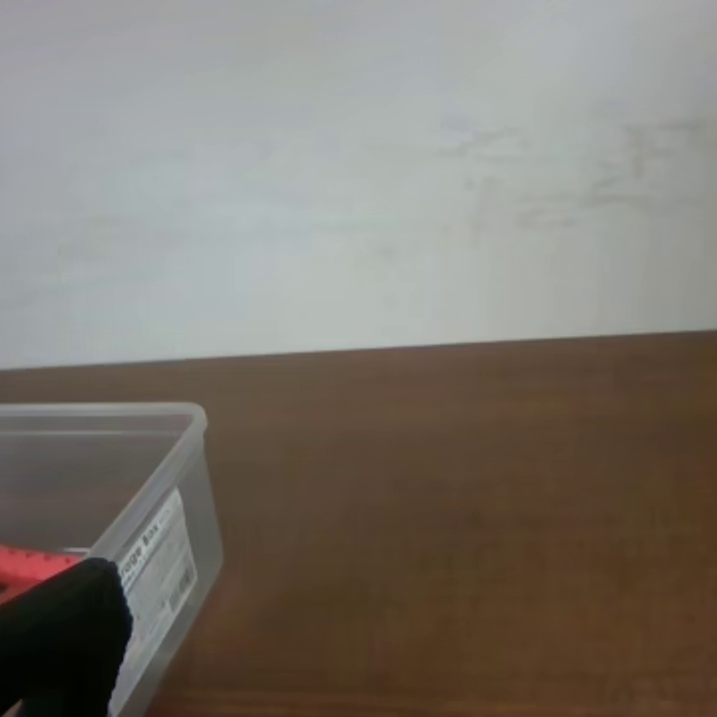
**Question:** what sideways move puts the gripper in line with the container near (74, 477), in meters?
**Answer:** 0.208 meters left

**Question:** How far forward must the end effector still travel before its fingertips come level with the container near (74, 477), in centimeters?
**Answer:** approximately 23.4 centimeters

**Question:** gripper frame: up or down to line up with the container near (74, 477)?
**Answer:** down

